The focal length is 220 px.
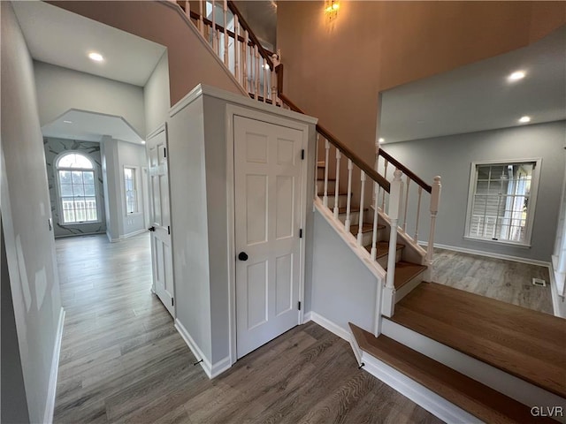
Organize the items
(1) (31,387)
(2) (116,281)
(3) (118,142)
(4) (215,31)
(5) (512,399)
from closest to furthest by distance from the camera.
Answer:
(1) (31,387) → (5) (512,399) → (4) (215,31) → (2) (116,281) → (3) (118,142)

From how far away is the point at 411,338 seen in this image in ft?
6.06

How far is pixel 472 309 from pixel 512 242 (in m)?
3.70

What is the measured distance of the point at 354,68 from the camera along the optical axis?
9.78 feet

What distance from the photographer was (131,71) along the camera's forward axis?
255 cm

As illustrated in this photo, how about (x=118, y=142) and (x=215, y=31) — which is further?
(x=118, y=142)

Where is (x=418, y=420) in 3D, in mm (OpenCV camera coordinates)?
(910, 1402, 1460)

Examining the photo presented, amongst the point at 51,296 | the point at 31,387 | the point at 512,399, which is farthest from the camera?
the point at 51,296

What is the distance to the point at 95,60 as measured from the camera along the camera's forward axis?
7.64 ft

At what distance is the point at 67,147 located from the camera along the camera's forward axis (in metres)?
6.44

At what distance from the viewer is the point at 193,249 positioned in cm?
187

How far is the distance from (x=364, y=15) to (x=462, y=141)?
147 inches

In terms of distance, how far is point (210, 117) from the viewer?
1556 millimetres

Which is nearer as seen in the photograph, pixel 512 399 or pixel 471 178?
pixel 512 399

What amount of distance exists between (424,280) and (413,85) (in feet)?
7.88

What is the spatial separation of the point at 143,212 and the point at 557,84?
9.12 m

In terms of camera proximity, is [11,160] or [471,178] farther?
[471,178]

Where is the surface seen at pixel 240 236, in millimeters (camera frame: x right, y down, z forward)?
(-352, 204, 1824)

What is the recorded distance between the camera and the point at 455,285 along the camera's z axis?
3.20m

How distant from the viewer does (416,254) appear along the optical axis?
2.78 meters

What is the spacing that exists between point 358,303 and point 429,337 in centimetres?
58

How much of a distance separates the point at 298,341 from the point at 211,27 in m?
3.61

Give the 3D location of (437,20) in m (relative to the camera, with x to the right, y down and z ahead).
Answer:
(1.64, -2.03, 2.31)
